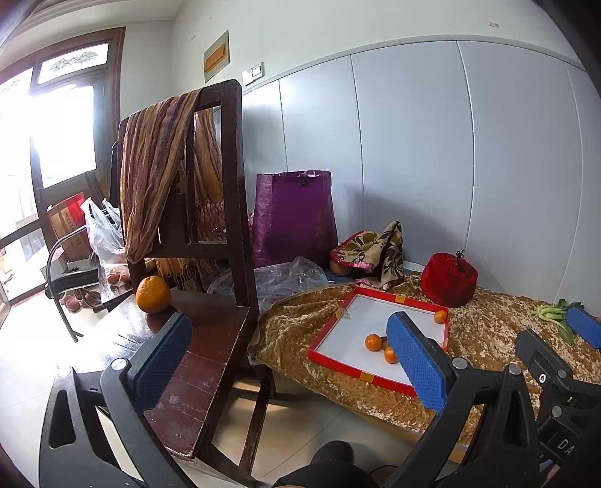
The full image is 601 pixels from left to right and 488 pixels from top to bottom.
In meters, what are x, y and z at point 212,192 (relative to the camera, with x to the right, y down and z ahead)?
(-0.185, -0.129, 0.526)

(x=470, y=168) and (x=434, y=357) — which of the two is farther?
(x=470, y=168)

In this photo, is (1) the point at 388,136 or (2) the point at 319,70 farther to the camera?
(2) the point at 319,70

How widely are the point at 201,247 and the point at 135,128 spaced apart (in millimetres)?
353

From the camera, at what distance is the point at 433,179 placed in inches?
22.88

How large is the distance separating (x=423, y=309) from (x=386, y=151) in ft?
1.63

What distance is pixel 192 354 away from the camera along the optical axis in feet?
1.13

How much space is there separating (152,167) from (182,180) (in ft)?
0.27

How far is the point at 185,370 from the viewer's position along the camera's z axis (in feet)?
1.02

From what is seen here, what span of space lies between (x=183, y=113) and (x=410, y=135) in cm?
63.4

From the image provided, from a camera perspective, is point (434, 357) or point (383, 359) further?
point (383, 359)

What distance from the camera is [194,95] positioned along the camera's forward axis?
15.85 inches

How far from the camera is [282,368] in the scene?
0.42 m

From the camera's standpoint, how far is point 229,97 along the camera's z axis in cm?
39.4

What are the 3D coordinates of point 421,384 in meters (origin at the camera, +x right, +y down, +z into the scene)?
(0.051, 0.054, 0.067)

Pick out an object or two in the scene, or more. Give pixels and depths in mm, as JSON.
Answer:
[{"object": "striped scarf", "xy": [154, 176], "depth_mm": 445}, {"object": "dark wooden chair seat", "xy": [210, 338], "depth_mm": 385}, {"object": "tray", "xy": [327, 338], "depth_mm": 458}, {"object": "large orange", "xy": [153, 295], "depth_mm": 431}]

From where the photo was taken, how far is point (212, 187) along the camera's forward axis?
522mm

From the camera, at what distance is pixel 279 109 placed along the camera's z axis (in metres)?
0.93
